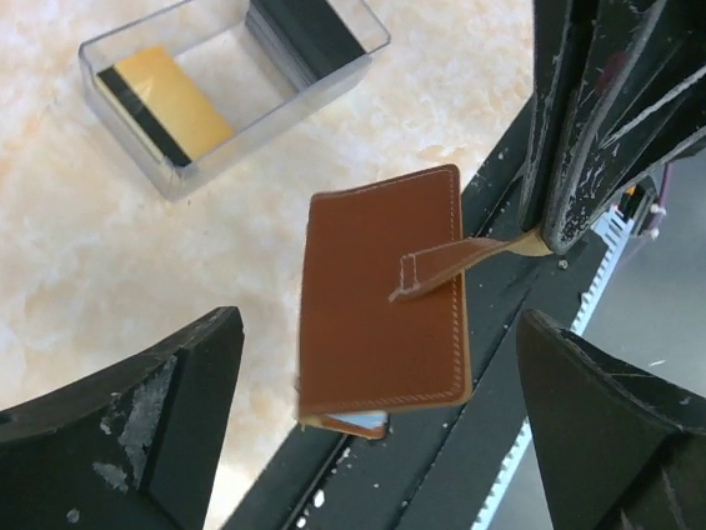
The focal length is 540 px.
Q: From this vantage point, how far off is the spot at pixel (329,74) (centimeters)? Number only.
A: 40.8
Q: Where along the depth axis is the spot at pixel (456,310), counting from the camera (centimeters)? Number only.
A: 19.9
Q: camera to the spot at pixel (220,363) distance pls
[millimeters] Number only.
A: 133
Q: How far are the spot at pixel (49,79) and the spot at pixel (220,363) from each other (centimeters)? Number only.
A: 32.7
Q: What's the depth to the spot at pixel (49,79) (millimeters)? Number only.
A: 367
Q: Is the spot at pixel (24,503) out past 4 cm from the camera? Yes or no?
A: Yes
